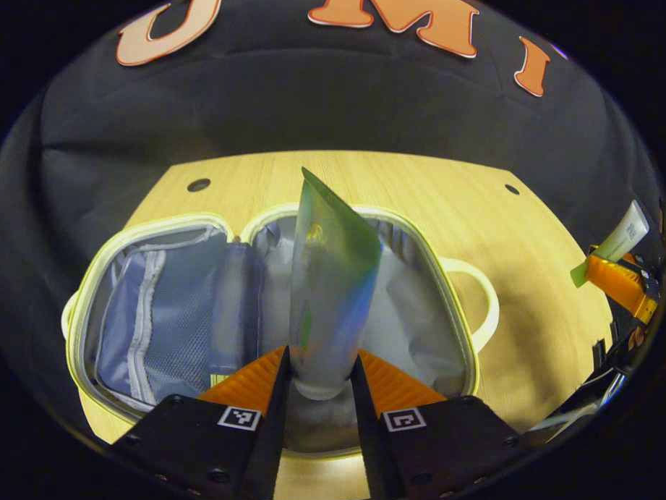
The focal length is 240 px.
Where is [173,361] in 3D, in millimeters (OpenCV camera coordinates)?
(-174, 140, 181)

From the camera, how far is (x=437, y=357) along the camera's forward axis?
19.1 centimetres

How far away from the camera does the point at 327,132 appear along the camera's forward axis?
45.5 cm

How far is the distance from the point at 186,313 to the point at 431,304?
0.278m

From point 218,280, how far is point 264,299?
0.202ft

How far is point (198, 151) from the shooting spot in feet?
1.458

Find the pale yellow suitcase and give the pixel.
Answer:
(76, 328)

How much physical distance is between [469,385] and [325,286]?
18.4cm

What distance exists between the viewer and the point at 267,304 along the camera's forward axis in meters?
0.248

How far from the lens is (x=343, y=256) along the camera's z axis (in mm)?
77

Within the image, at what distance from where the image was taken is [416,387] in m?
0.089

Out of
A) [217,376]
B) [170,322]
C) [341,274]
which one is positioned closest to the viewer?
[341,274]

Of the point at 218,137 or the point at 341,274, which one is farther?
the point at 218,137

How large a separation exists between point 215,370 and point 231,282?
0.323 ft

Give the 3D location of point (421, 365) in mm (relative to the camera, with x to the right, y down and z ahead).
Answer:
(94, 135, 199)

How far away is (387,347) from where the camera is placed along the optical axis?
221mm

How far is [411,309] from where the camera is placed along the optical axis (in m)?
0.241

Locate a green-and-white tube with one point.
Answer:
[330, 276]

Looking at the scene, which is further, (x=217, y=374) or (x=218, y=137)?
(x=218, y=137)
